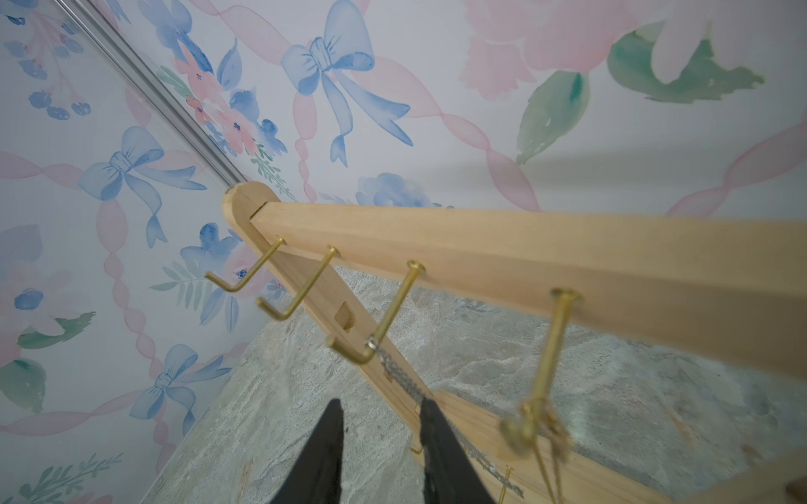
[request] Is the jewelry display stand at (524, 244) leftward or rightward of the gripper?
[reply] right
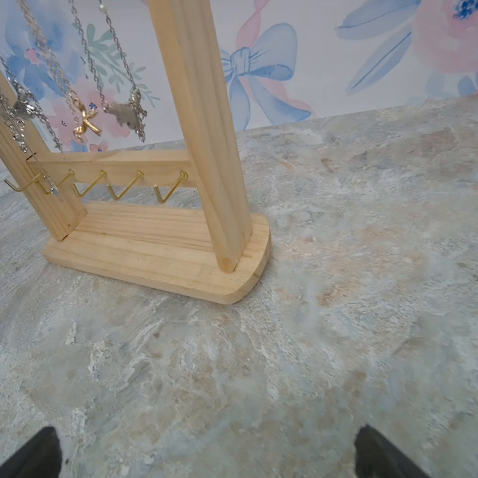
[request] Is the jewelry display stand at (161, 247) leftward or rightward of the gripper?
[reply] left
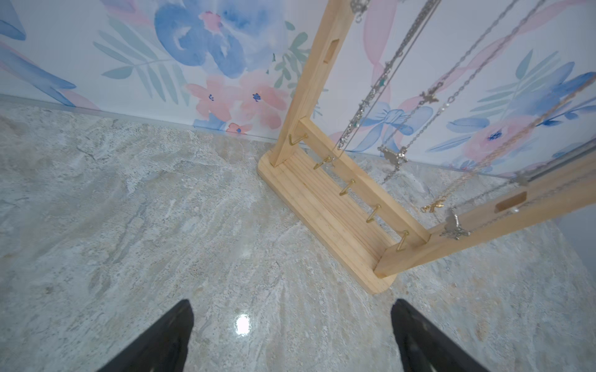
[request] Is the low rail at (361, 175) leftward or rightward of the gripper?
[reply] right
